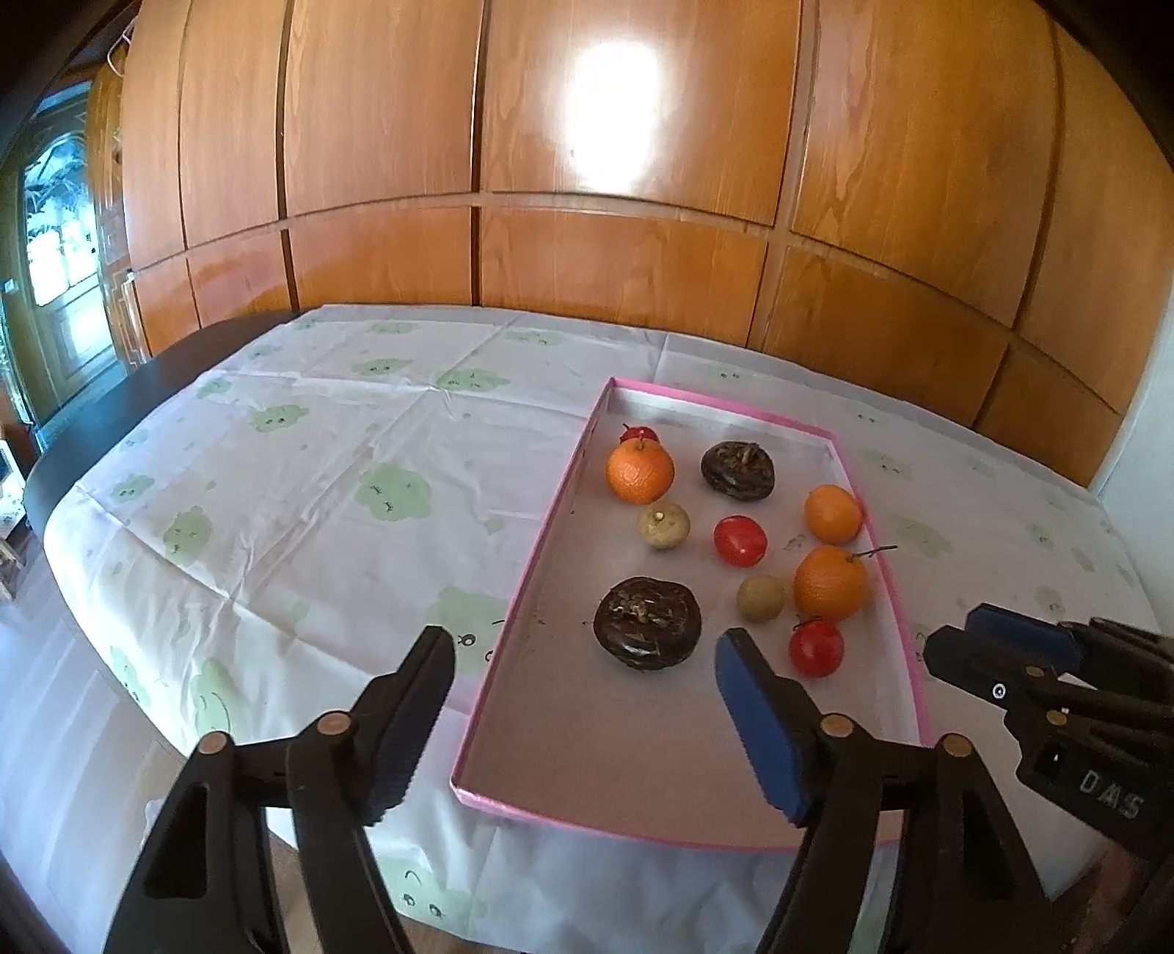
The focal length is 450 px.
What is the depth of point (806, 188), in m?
0.37
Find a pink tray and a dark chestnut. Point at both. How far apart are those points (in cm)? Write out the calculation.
Pink tray: pixel (577, 740), depth ~ 16.2 cm
Dark chestnut: pixel (646, 621), depth ~ 17.9 cm
Offset across the image ~ 5.4 cm
Depth offset = 17.9 - 16.2 = 1.7 cm
Total distance = sqrt(offset across the image**2 + depth offset**2) = sqrt(5.4**2 + 1.7**2) = 5.7 cm
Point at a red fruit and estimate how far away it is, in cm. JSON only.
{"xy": [739, 538], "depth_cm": 22.7}
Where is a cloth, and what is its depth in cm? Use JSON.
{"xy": [352, 485], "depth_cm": 27.2}
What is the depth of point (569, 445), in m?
0.32
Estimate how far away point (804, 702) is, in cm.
7.8
